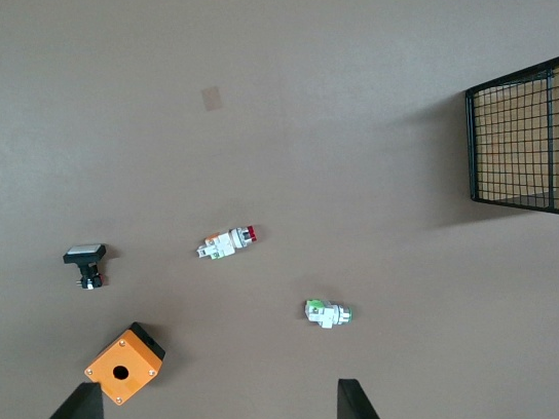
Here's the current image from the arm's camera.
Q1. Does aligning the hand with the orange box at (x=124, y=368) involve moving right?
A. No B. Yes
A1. A. No

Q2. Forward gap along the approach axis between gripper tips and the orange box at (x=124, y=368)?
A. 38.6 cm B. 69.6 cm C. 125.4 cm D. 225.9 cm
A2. A. 38.6 cm

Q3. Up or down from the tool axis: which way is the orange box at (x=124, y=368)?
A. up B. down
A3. B. down

